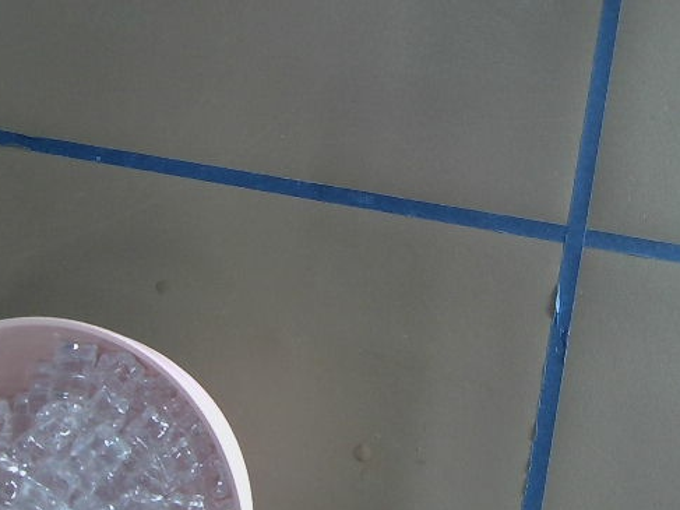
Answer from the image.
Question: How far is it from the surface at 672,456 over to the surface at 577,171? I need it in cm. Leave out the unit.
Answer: 16.4

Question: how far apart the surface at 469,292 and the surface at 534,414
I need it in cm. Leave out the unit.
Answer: 7.5

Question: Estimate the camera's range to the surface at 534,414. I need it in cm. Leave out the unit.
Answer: 36.1

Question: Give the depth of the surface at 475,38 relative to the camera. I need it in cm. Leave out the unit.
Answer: 38.0

